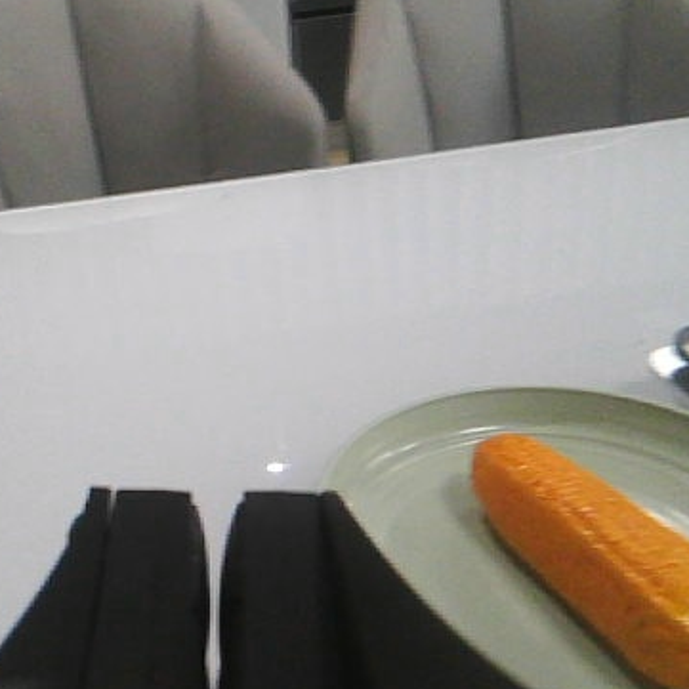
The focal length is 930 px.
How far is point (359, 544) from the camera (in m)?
0.100
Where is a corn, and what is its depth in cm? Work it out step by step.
Pixel: (638, 581)
Edge pixels: (569, 603), (652, 516)
Size in the image = √((652 − 569)² + (603 − 516)²) = 120 px
Actual size ≈ 4.3 cm
Depth = focal length × actual size ÷ size in the image = 930 × 4.3 ÷ 120 = 33.3 cm
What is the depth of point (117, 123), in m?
1.110
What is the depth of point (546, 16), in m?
1.147
